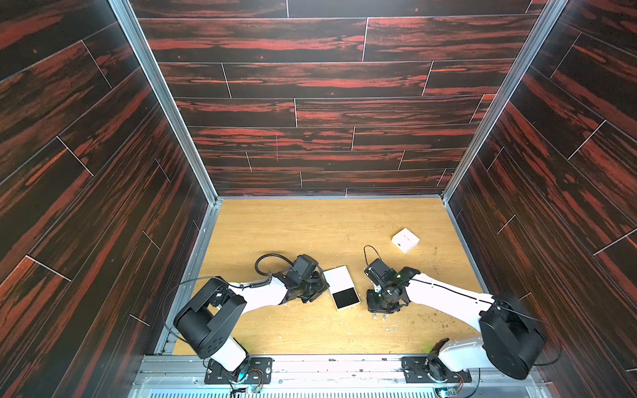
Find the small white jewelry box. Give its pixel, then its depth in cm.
(405, 240), 103.0 cm
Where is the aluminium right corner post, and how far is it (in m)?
(486, 126), 0.931 m
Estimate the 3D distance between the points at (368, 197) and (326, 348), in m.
0.726
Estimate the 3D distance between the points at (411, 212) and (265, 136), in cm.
75.0
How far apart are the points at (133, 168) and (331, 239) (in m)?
0.742
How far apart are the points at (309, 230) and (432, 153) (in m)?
0.631
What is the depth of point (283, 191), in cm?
123.1
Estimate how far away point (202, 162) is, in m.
1.093
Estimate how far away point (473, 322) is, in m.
0.473
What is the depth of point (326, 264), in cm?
100.2
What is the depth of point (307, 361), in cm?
78.6
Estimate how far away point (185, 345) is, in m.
0.813
